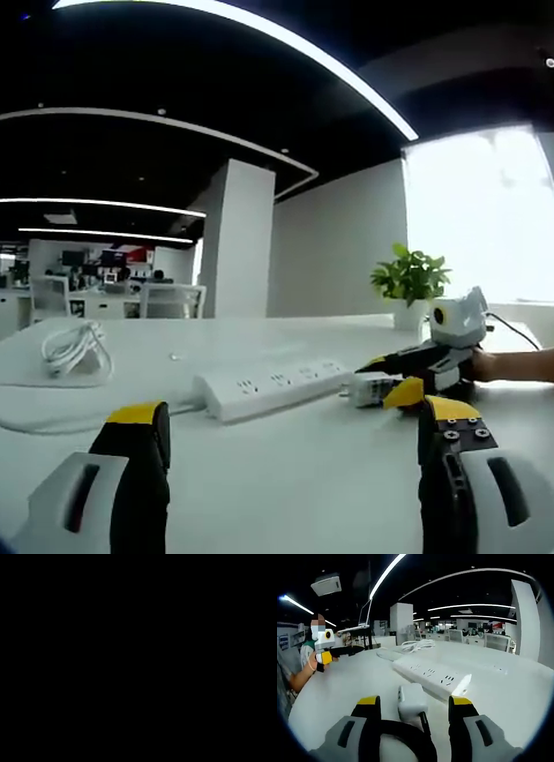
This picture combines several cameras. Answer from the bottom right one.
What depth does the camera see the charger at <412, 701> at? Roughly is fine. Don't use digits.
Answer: ten centimetres
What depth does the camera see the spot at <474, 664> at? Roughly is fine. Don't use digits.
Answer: twenty-nine centimetres
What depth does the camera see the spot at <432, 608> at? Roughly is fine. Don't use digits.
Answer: four hundred sixty-three centimetres
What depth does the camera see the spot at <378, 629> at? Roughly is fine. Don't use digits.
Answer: five hundred thirty-two centimetres
